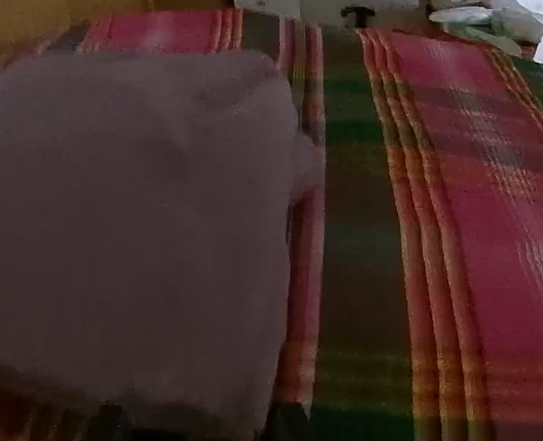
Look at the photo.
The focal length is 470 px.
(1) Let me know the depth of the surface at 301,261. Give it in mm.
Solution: 204 mm or so.
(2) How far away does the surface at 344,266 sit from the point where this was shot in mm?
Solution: It's roughly 201 mm from the lens.
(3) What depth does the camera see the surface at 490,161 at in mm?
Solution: Close to 271 mm.
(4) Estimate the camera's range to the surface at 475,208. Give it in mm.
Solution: 234 mm or so.
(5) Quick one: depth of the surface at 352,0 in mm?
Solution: 1229 mm, roughly.
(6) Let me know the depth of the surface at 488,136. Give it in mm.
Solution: Maybe 296 mm.
